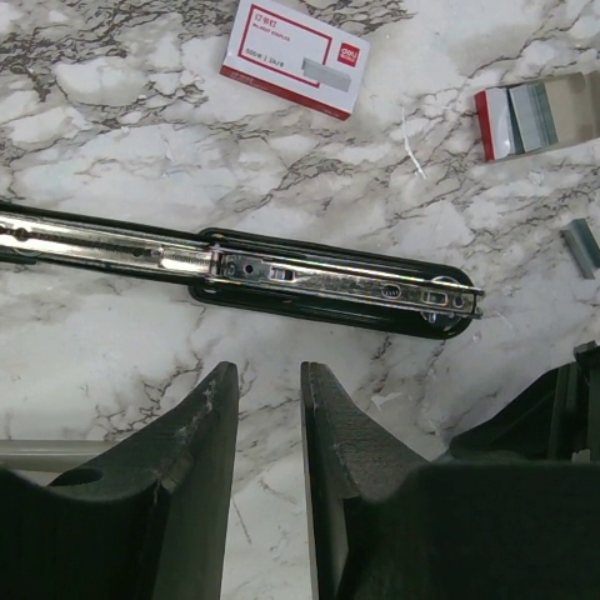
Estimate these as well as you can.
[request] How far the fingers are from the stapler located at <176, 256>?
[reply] 11.1 cm
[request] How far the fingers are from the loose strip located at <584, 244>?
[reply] 25.9 cm
